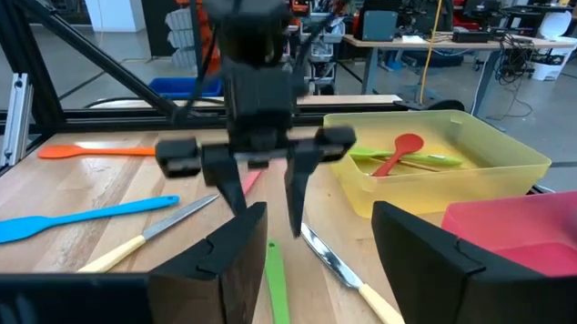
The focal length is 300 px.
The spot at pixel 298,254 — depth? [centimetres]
Around 30.9 centimetres.
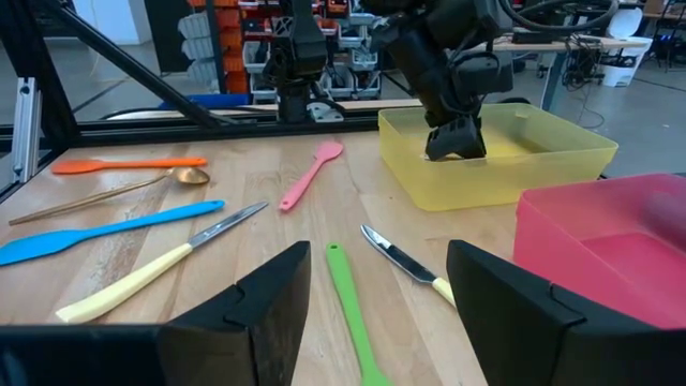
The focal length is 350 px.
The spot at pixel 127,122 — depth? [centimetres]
Around 57.6 centimetres.
